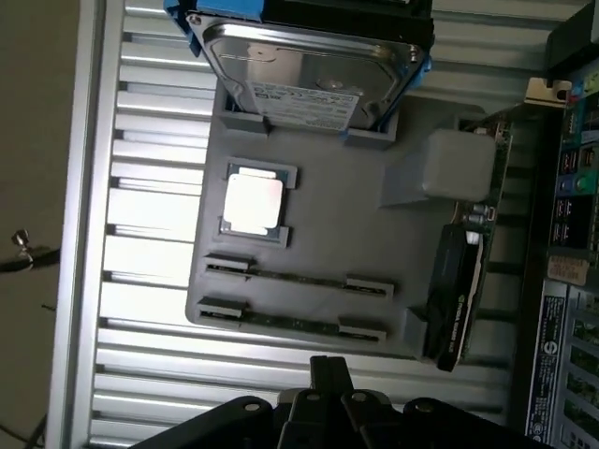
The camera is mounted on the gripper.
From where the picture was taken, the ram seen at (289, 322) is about 11.4 in away.
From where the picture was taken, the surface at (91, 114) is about 12.2 in away.
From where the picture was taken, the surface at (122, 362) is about 12.4 in away.
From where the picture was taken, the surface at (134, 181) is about 12.2 in away.
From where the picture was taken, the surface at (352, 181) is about 11.6 in away.
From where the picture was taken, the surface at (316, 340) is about 11.3 in away.
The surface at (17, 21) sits 47.6 in from the camera.
